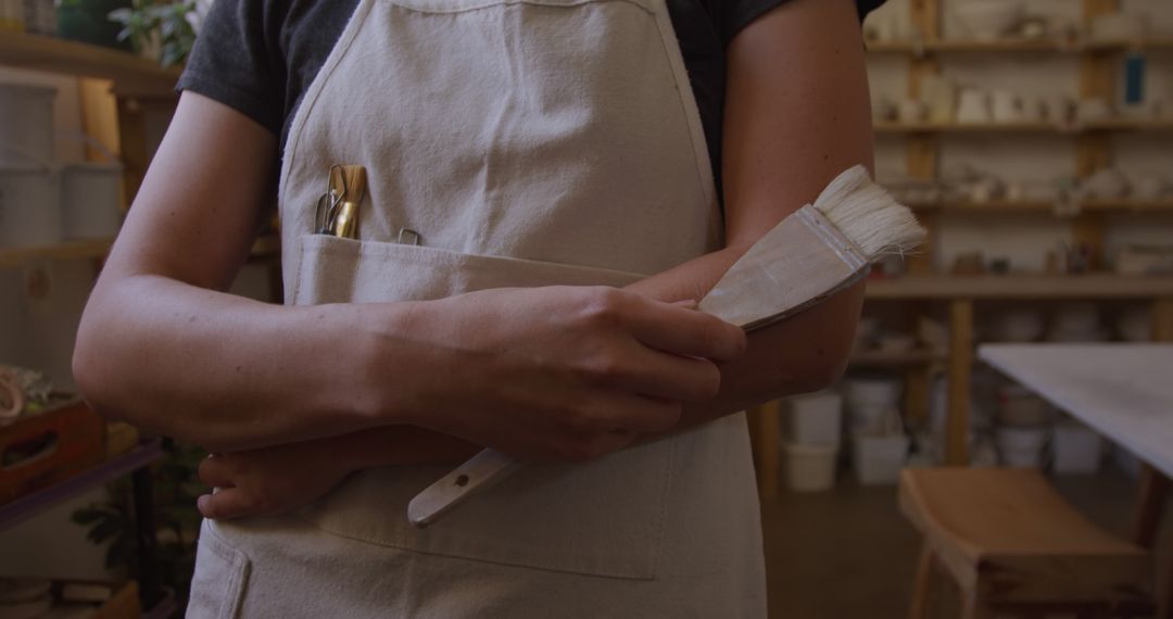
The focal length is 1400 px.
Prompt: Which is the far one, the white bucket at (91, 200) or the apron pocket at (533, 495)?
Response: The white bucket is more distant.

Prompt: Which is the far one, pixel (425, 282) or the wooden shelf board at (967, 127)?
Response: The wooden shelf board at (967, 127) is more distant.

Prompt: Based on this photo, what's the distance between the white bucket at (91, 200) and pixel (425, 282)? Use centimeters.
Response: Estimated: 107.2 centimeters.

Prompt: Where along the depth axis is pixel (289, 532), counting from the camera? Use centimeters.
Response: Roughly 85.0 centimeters.

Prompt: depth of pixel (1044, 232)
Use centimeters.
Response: It's 329.2 centimeters away.

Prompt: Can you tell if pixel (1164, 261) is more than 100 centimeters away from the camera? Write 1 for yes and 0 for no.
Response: 1

